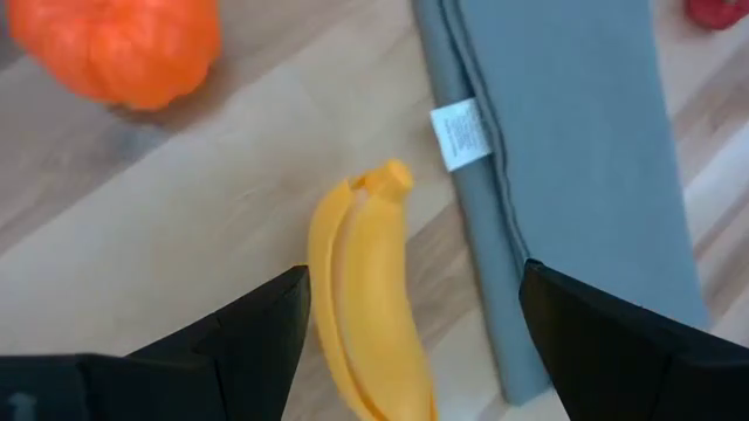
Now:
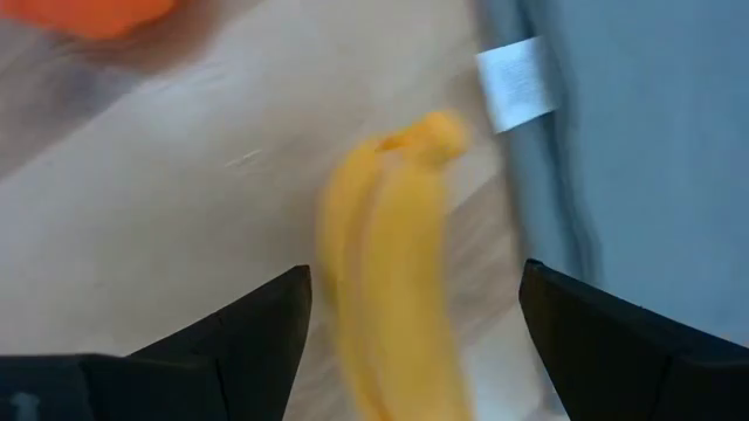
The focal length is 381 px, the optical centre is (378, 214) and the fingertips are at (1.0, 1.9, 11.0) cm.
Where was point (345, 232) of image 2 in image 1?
[330, 254]
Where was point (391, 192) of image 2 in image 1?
[363, 221]
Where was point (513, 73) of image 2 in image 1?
[458, 125]
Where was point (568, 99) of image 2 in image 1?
[502, 144]
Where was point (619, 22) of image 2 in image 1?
[539, 84]
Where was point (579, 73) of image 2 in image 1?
[507, 122]
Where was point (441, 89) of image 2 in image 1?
[402, 138]
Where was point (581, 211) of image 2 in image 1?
[519, 231]
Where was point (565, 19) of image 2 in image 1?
[497, 83]
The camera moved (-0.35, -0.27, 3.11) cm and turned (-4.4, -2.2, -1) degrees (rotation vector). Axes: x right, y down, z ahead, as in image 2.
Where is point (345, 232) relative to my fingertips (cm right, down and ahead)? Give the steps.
In image 1: (330, 254)
Lens distortion: small
With the camera's turn undone = (330, 254) rotated by (4.4, 2.2, 1) degrees = (345, 224)
Shift in y = 224 − 232 = -8 px, too small to triangulate
Depth ≈ 9.9 cm
Right of the camera = (x − centre x) × depth / focal length = (345 − 378) × 9.9 / 381 = -0.9 cm
Down from the camera = (y − centre y) × depth / focal length = (232 − 214) × 9.9 / 381 = 0.5 cm
Offset = (right, down, depth) − fingertips = (-0.9, 0.5, 9.9) − (1.0, 1.9, 11.0) = (-1.9, -1.4, -1.1) cm
Between the fingers? maybe
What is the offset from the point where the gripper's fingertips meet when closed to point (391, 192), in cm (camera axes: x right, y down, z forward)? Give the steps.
In image 1: (363, 221)
Lens distortion: small
With the camera's turn undone = (363, 221) rotated by (4.4, 2.2, 1) degrees = (378, 192)
Shift in x = 378 − 391 = -13 px
Pixels from centre = 378 − 378 = 0 px
Depth = (focal length × move right − pixels from centre × move ahead) / shift = (381 × (-0.35) − 0 × 3.11) / (-13) = (-133.35 − 0) / (-13) = -133.35 / (-13) = 10.3 cm
Right of the camera = (x − centre x) × depth / focal length = (391 − 378) × 10.3 / 381 = 0.4 cm
Down from the camera = (y − centre y) × depth / focal length = (192 − 214) × 10.3 / 381 = -0.6 cm
Offset = (right, down, depth) − fingertips = (0.4, -0.6, 10.3) − (1.0, 1.9, 11.0) = (-0.6, -2.5, -0.7) cm
Between the fingers? no
